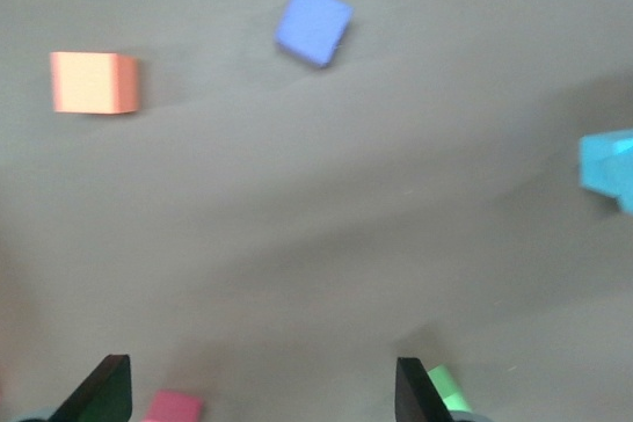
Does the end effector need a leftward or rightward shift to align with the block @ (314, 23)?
From what I can see, right.
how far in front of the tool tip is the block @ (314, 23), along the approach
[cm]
Something like 29.2 cm.
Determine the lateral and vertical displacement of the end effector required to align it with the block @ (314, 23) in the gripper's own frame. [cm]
It's 3.0 cm right and 20.7 cm up.
